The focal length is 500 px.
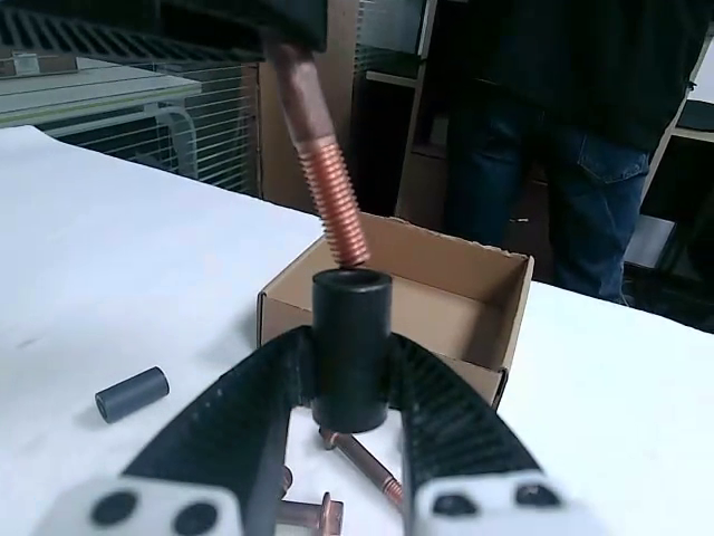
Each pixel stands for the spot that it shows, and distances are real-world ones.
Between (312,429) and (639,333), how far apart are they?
28.5cm

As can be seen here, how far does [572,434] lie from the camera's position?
0.302 metres

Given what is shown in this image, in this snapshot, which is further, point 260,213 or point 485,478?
point 260,213

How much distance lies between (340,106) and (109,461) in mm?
1215

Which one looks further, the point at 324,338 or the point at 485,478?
the point at 324,338

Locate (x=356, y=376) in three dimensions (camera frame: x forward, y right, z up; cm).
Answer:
(12.5, -0.2, -2.7)

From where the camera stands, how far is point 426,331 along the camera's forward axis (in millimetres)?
383

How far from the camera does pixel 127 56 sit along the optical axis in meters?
0.118

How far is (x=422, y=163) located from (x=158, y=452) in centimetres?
128.3

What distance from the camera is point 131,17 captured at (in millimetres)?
107

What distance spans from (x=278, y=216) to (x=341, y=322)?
0.412 metres

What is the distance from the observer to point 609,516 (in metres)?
0.255

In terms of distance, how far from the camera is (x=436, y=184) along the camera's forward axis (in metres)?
1.338

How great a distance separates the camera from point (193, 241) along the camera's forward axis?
0.449 meters

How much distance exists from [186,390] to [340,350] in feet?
0.660

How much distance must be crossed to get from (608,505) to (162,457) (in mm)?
253

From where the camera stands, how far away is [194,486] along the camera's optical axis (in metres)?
0.079

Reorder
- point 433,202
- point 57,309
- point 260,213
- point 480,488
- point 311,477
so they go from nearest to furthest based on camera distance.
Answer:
point 480,488 < point 311,477 < point 57,309 < point 260,213 < point 433,202

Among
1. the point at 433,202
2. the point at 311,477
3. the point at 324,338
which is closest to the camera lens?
the point at 324,338

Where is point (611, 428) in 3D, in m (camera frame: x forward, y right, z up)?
(0.311, 0.151, -0.098)

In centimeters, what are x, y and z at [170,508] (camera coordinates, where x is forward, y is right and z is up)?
(7.4, -2.9, -3.5)

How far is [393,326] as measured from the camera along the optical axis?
1.250 feet
